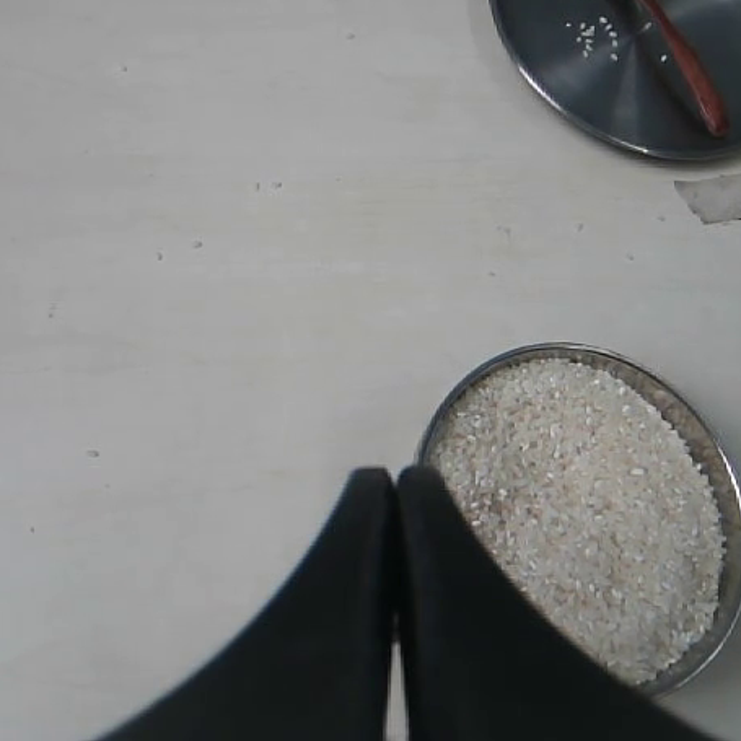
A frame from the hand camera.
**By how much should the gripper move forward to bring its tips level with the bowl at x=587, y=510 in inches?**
7.3 inches

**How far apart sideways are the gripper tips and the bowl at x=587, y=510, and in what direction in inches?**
right 3.3 inches

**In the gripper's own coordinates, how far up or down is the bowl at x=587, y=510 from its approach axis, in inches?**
down 4.8 inches

